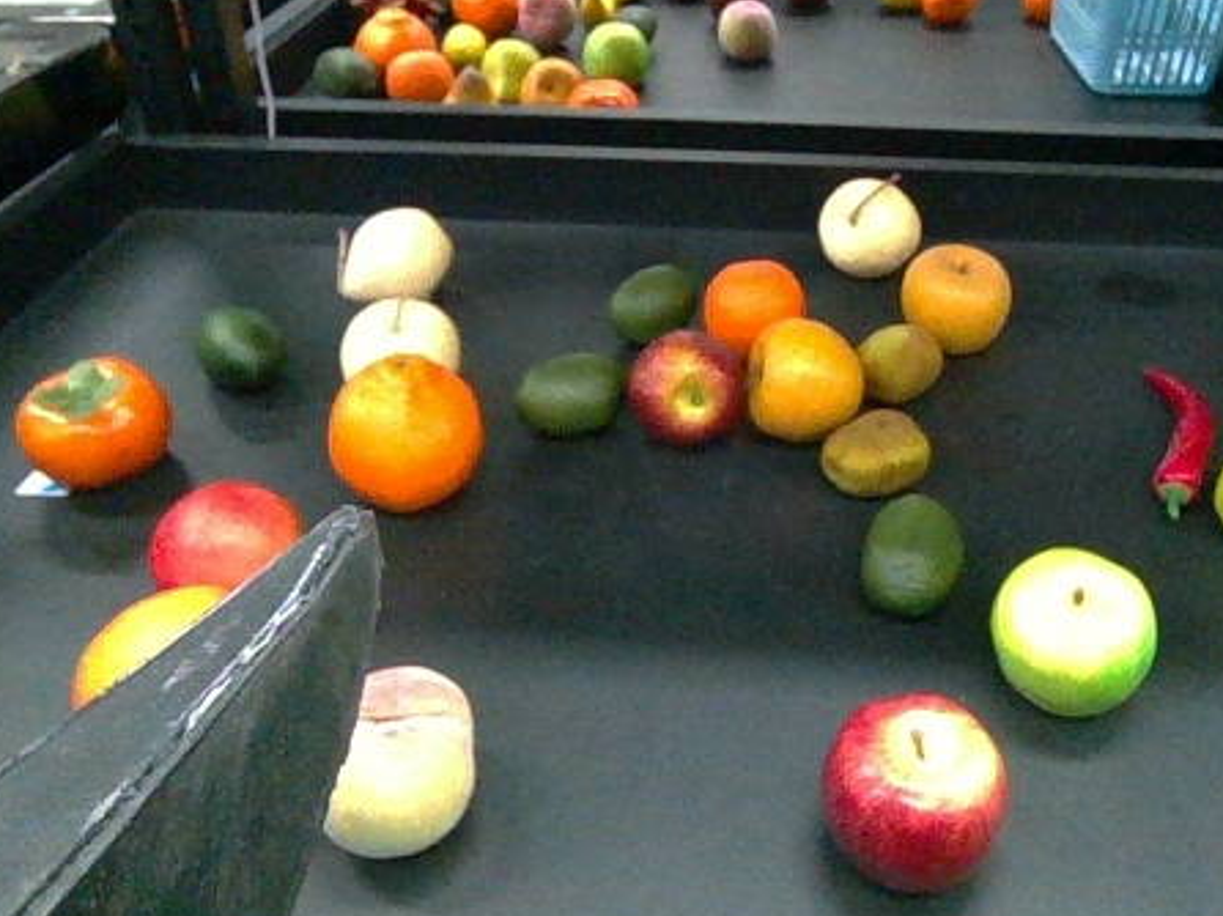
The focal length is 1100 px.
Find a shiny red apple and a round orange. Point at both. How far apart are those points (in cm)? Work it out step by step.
Shiny red apple: at (911, 785), depth ≈ 47.6 cm
Round orange: at (802, 374), depth ≈ 73.5 cm
Difference across the image ≈ 16.7 cm
Depth difference = 73.5 - 47.6 = 25.9 cm
Total distance = √(difference across the image² + depth difference²) = √(16.7² + 25.9²) = 30.8 cm
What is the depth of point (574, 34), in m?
1.511
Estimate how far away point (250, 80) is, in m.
1.095
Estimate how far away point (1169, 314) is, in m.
0.899
